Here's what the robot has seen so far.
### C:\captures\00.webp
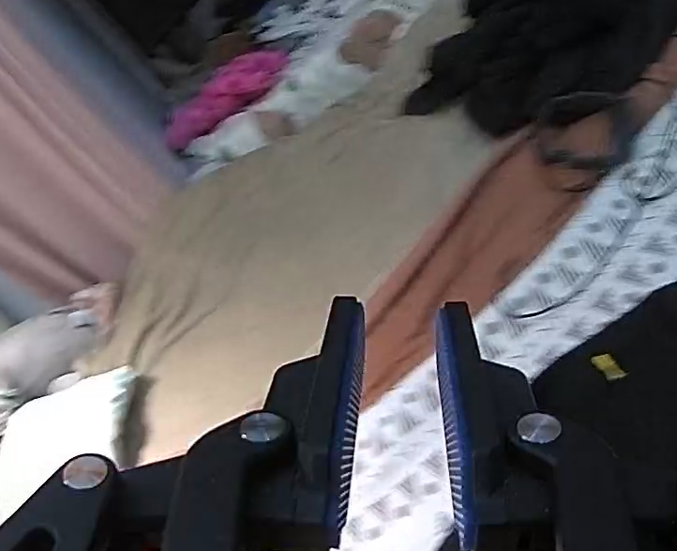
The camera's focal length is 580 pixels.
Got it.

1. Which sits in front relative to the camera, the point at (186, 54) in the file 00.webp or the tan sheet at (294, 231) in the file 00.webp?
the tan sheet at (294, 231) in the file 00.webp
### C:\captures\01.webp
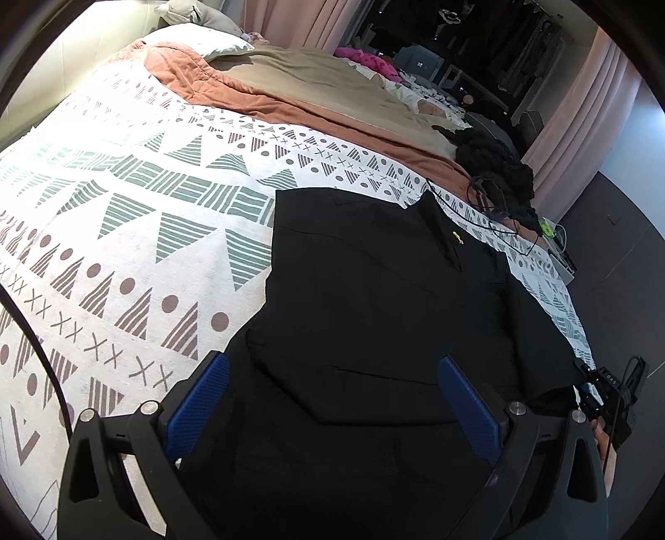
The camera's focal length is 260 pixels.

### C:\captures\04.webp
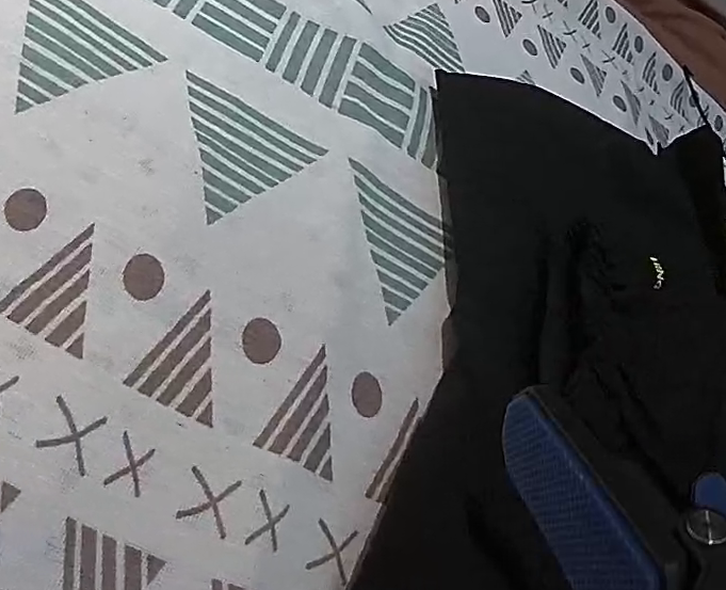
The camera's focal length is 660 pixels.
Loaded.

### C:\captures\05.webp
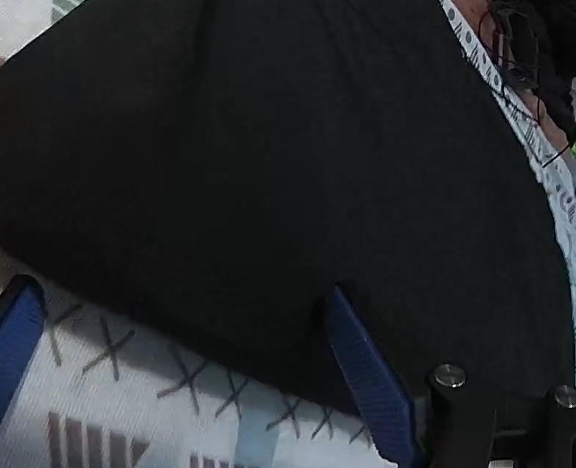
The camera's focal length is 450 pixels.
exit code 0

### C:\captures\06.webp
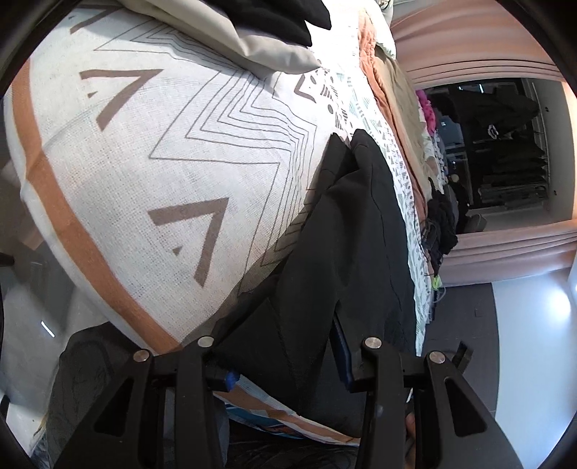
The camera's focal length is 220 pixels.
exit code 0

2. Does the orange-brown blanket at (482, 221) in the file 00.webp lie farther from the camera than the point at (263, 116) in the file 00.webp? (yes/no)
no
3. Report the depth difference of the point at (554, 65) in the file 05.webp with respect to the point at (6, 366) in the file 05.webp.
~0.655 metres
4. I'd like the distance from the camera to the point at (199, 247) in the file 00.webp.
~1.280 metres
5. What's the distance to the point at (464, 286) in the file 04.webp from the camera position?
~0.275 metres
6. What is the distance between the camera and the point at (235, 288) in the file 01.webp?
~0.210 metres
